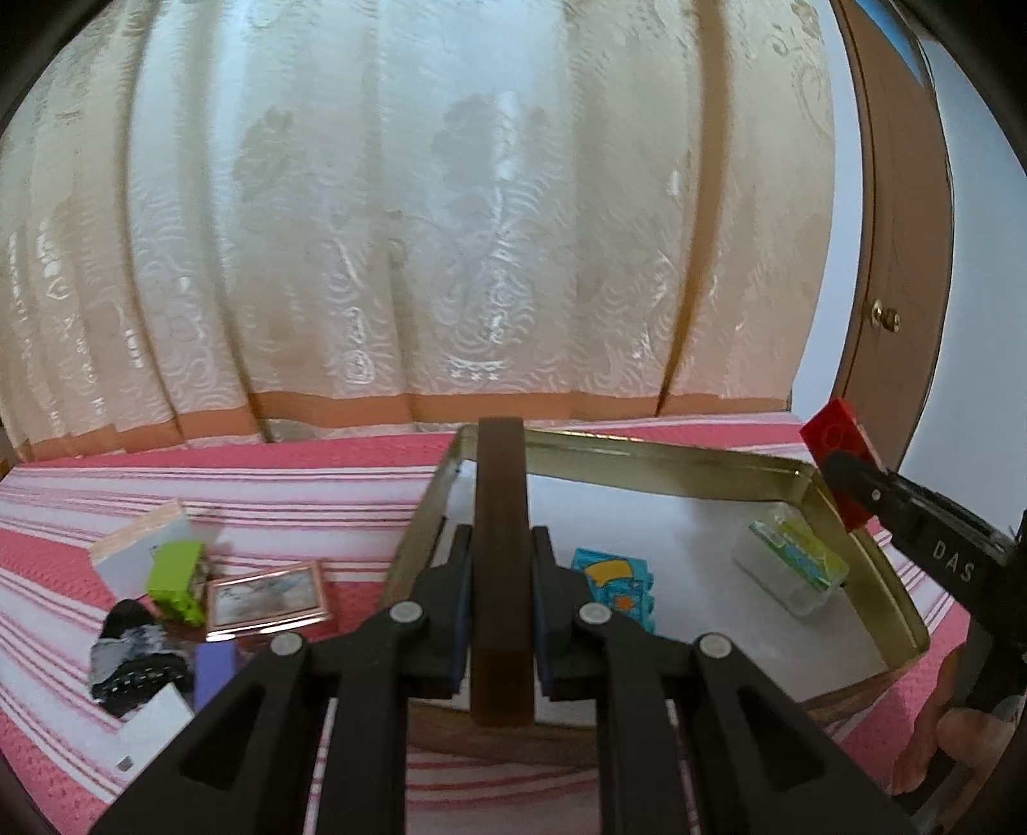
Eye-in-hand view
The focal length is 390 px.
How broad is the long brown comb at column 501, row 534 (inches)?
0.6 inches

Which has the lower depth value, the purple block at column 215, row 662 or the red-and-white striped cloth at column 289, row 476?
the purple block

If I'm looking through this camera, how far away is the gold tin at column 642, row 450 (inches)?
10.7 inches

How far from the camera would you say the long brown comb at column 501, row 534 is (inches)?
4.2 inches

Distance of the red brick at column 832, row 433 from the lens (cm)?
14.7 centimeters

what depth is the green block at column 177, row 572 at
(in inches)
5.9 inches

